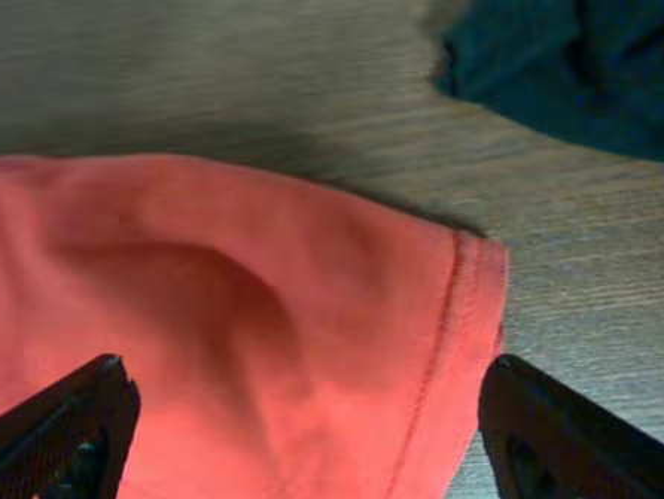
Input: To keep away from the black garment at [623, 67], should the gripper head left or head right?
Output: left
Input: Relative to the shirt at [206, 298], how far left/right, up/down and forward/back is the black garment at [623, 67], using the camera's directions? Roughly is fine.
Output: right 5 inches, up 3 inches and back 0 inches
